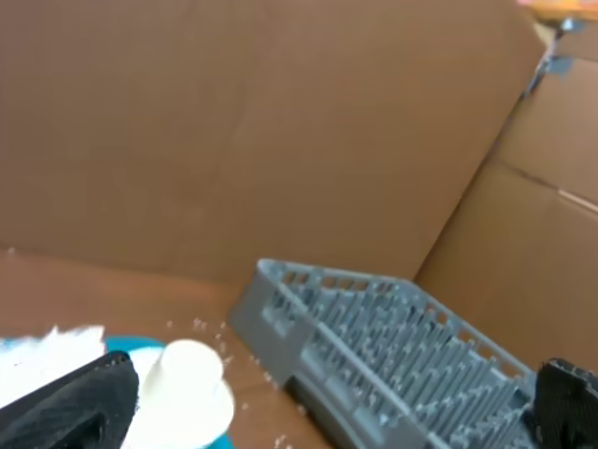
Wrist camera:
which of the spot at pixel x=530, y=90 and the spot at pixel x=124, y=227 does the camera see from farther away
spot at pixel x=530, y=90
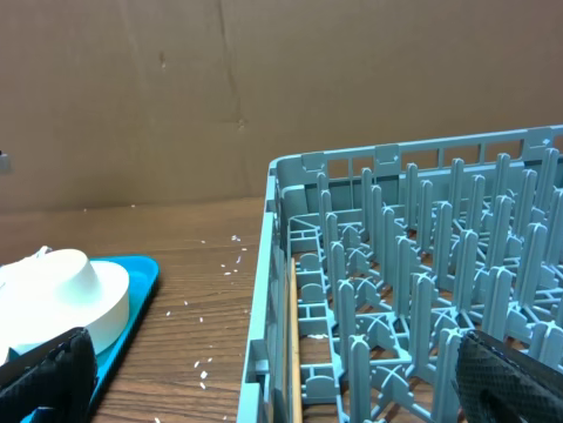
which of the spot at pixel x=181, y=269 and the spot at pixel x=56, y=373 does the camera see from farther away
spot at pixel x=181, y=269
